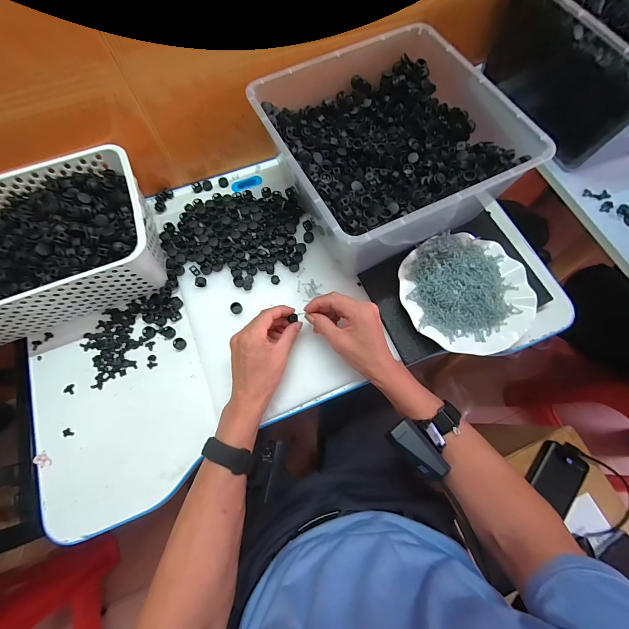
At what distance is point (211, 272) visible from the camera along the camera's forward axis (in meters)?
0.484

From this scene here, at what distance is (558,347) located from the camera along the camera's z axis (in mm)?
1006

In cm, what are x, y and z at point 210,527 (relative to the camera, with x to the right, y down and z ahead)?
(-10.8, 21.9, 31.6)

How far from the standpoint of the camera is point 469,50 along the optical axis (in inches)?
21.09

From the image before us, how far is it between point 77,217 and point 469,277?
0.549 m

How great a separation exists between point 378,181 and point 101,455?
56.2 centimetres

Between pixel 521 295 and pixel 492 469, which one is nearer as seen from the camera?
pixel 492 469

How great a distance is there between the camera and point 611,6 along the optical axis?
421mm

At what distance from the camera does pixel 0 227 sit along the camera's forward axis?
0.438 meters

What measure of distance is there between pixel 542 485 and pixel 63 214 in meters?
0.881

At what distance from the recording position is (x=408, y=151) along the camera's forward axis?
48.4 cm

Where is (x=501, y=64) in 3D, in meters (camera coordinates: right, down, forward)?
(0.328, -0.438, 0.536)

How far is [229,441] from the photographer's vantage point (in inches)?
13.80

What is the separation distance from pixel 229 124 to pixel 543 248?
1.157m

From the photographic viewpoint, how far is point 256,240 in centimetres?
49.7

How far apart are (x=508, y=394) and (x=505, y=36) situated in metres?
0.938

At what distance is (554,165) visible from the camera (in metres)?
0.476

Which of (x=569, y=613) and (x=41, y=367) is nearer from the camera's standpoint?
(x=569, y=613)

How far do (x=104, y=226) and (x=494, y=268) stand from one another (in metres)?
0.556

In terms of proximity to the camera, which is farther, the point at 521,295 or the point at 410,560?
the point at 521,295

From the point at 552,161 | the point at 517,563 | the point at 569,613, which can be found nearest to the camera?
the point at 569,613

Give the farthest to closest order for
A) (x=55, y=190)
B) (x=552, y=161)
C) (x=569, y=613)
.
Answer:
1. (x=552, y=161)
2. (x=55, y=190)
3. (x=569, y=613)

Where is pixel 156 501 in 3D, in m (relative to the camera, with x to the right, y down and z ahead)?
(-0.199, 0.236, 0.386)
